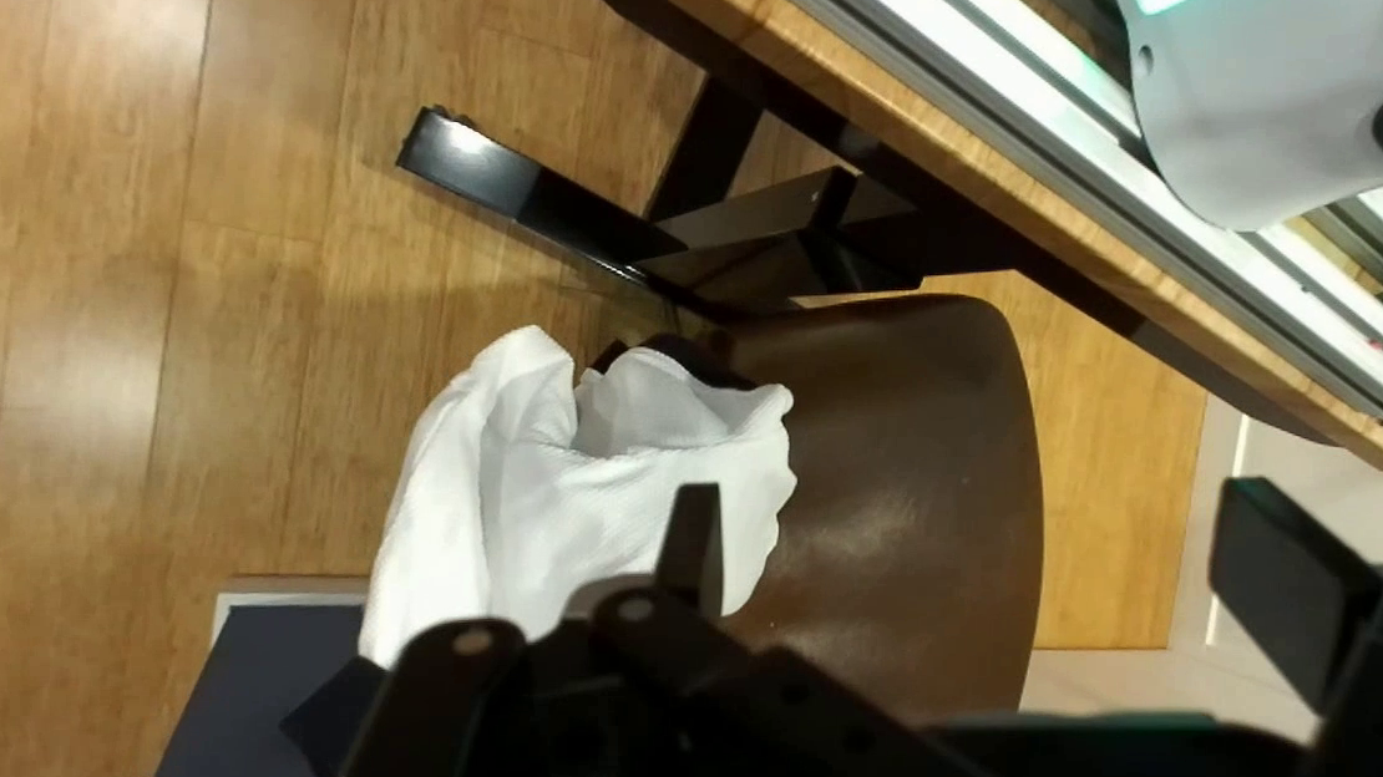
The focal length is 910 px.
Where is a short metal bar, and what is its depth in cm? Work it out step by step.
Location: (723, 116)
Edges: (675, 145), (736, 172)
Size in the image = √((736 − 675)² + (172 − 145)²) = 67 px
Real size ≈ 8.2 cm
Distance = focal length × real size / size in the image = 910 × 8.2 / 67 = 111.4 cm
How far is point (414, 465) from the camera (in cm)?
40.2
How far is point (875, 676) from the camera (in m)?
0.908
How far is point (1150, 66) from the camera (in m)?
0.388
